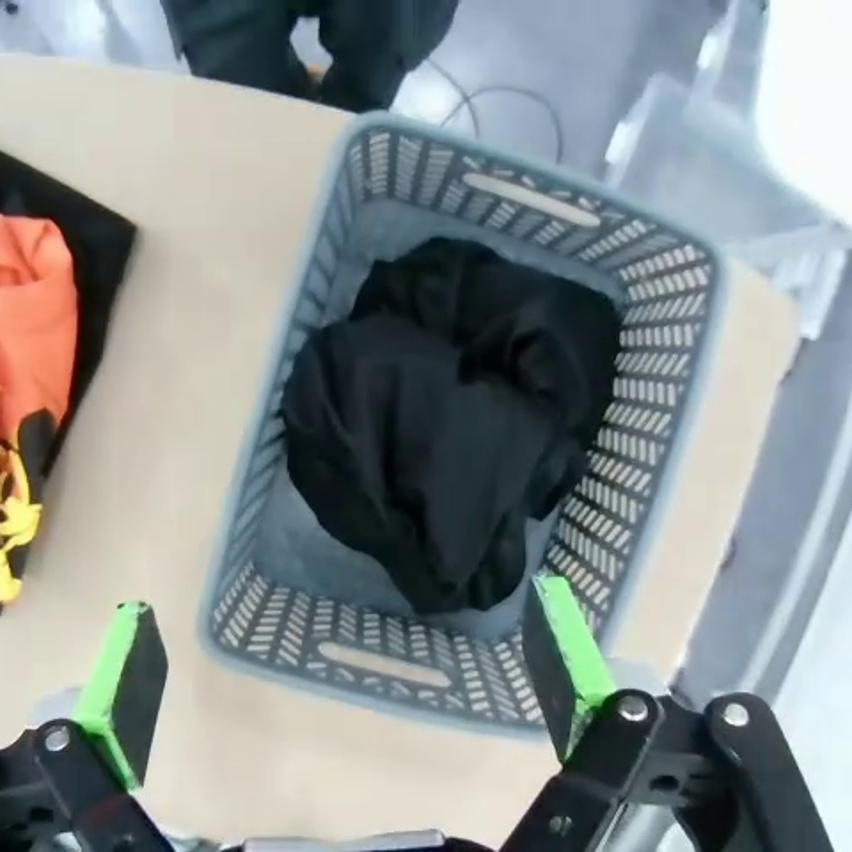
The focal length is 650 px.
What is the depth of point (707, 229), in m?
1.263
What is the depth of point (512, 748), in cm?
47.9
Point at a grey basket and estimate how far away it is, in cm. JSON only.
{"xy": [304, 611], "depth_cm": 41.8}
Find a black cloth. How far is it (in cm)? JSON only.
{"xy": [441, 409], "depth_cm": 32.1}
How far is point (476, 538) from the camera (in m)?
0.334
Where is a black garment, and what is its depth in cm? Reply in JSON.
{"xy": [233, 39], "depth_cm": 58.8}
